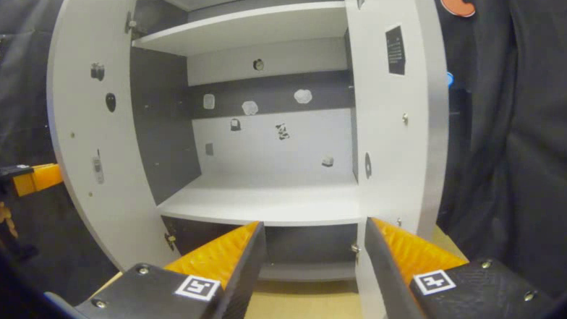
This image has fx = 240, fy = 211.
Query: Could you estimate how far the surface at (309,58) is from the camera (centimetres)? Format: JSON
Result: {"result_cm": 60.4}
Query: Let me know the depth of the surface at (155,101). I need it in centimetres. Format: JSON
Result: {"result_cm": 53.5}
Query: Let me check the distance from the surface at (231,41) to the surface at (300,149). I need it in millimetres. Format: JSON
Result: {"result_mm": 409}
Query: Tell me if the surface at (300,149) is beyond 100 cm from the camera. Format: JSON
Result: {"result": false}
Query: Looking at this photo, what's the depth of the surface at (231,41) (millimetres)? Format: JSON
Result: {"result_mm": 543}
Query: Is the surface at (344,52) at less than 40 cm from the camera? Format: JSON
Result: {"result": false}
